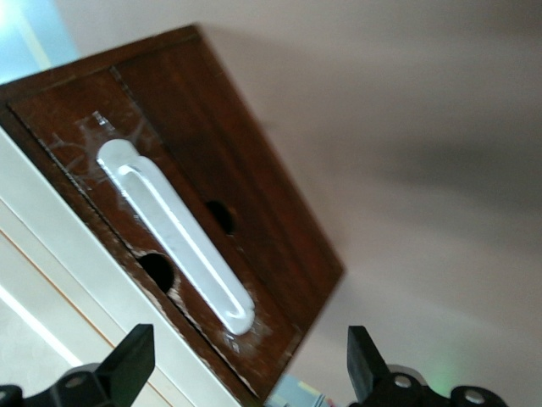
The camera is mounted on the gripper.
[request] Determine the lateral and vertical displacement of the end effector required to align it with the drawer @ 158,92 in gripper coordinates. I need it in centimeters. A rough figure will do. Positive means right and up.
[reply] -9, 13
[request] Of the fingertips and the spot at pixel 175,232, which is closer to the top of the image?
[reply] the spot at pixel 175,232
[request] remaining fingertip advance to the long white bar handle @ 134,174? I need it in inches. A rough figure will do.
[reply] 4
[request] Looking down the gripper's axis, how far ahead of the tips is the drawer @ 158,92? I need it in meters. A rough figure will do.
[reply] 0.16
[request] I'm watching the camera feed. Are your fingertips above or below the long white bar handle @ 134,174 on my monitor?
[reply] below
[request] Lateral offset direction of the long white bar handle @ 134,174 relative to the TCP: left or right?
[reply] left
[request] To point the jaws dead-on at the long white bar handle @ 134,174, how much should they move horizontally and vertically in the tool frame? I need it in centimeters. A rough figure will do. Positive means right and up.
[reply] -10, 6
